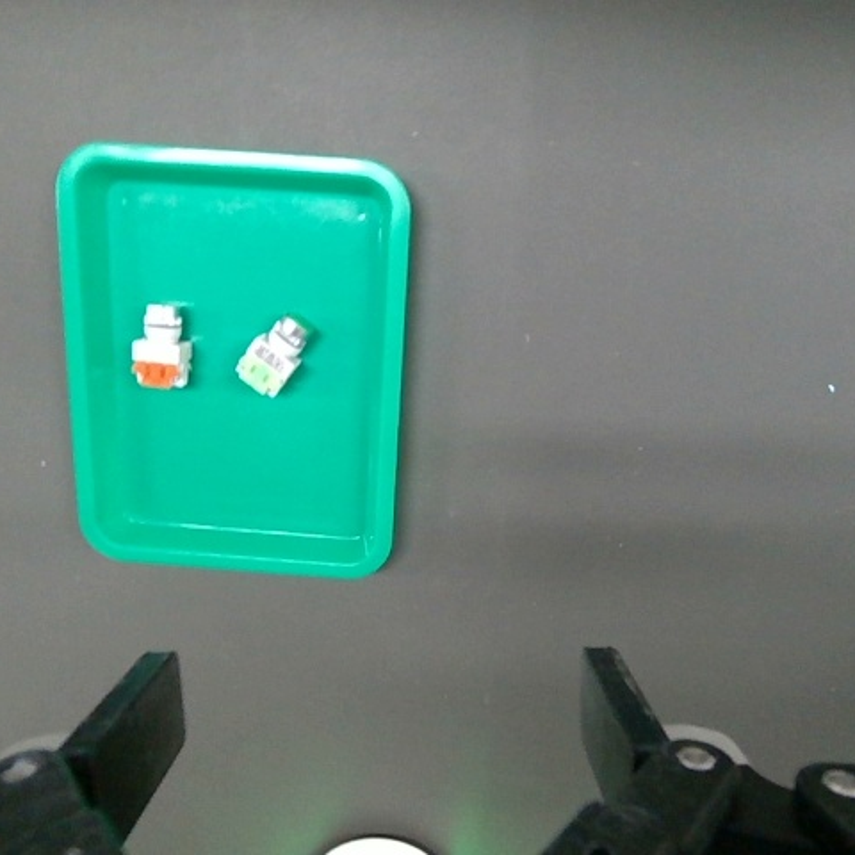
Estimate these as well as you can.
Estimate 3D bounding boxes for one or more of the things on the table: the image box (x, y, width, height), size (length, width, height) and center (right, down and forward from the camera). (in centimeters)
- green plastic tray: [57, 142, 353, 435], [32.8, 26.3, 2.8], [-15.1, -4.5, 55.2] cm

